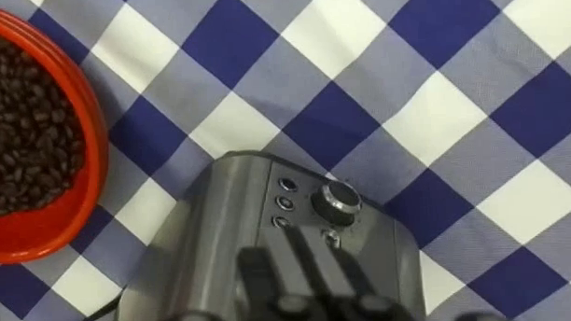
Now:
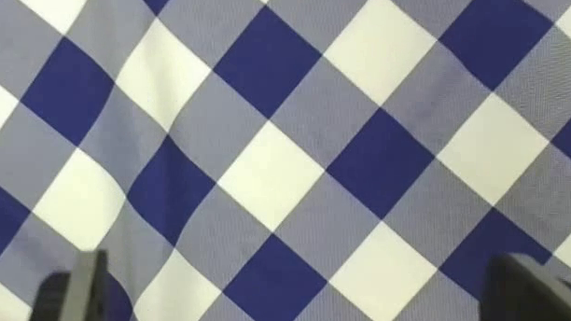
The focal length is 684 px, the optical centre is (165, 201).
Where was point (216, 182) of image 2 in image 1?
out of view
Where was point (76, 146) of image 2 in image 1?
out of view
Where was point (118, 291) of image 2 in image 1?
out of view
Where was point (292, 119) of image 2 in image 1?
out of view
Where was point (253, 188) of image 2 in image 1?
out of view
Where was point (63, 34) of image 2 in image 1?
out of view
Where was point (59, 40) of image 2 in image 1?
out of view
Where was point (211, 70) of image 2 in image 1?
out of view
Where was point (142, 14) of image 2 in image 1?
out of view
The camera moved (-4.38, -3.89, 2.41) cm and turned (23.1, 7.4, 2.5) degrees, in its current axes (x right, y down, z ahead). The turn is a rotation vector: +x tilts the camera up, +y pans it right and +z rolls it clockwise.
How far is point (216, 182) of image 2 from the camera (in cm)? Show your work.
In image 1: out of view, so can't triangulate
Depth: about 37.7 cm
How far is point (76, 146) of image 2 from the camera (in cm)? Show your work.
In image 1: out of view, so can't triangulate
Depth: about 38.1 cm
